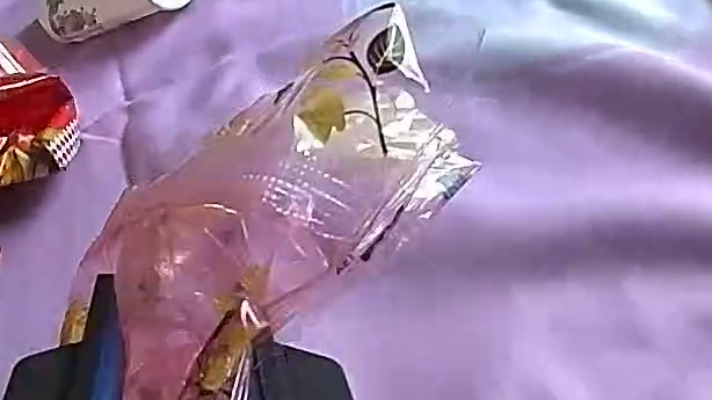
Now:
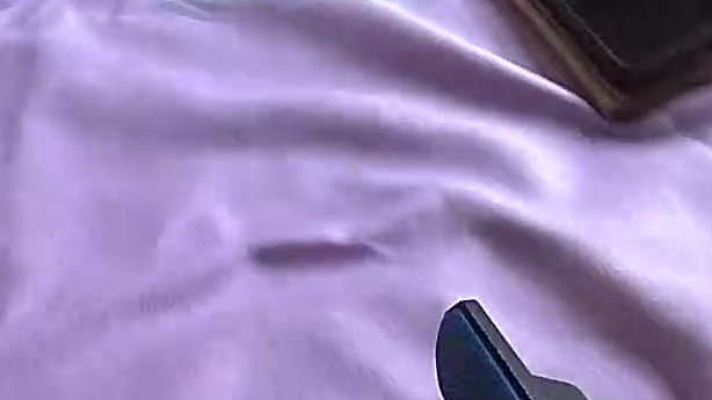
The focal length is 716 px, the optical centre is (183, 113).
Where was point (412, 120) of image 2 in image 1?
out of view
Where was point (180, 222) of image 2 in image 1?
[508, 394]
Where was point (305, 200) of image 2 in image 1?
[660, 346]
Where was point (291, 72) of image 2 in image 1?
[589, 162]
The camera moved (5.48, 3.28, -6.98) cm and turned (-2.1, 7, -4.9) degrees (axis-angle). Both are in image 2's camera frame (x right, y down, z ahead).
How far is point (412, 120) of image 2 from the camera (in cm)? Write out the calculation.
Same point in image 1: out of view, so can't triangulate
Depth by eye ≈ 23.4 cm
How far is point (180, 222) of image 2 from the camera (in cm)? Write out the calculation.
Same point in image 1: (508, 394)
Lens distortion: too large to triangulate
Depth by eye ≈ 22.7 cm
